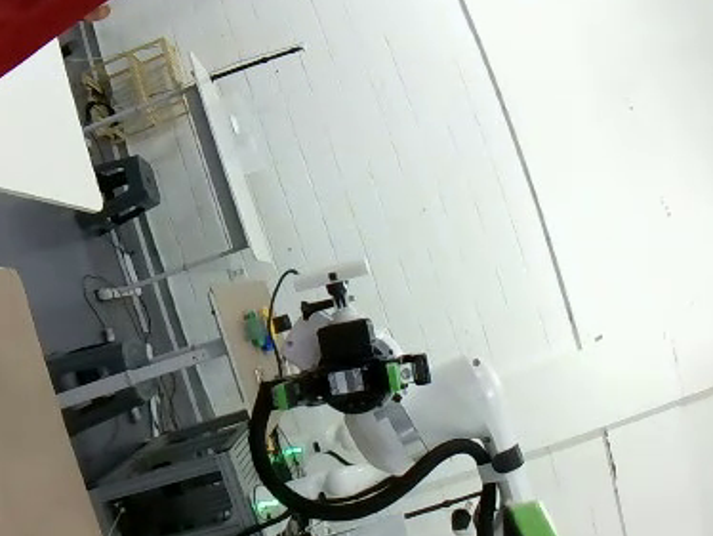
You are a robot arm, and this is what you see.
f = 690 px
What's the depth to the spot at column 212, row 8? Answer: about 444.4 centimetres
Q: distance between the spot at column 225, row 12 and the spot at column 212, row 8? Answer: about 10.6 centimetres
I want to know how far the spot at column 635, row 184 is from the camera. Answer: about 406.7 centimetres
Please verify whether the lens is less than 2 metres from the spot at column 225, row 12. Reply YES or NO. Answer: NO
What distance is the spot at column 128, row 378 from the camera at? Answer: about 243.7 centimetres
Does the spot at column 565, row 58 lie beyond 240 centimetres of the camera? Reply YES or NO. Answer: YES
